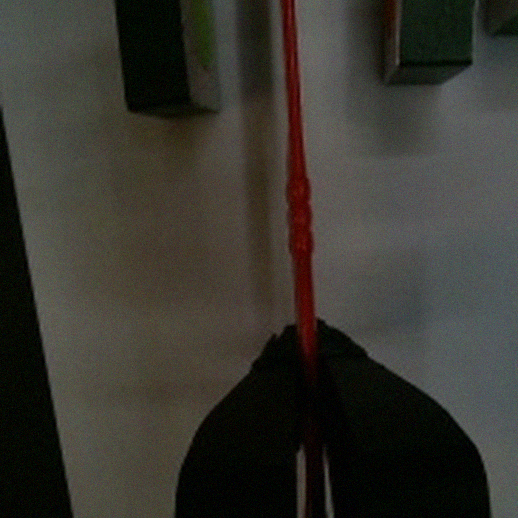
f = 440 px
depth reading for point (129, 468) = 7.2 in.
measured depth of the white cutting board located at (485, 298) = 5.9 in.
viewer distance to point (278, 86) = 5.9 in.
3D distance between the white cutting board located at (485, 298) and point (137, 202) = 5.0 in.
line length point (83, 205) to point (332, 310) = 3.8 in.
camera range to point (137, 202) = 6.5 in.
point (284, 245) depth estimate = 6.2 in.
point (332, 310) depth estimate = 6.3 in.
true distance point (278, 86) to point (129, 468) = 5.0 in.
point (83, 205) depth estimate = 6.6 in.
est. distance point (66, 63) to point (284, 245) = 3.5 in.
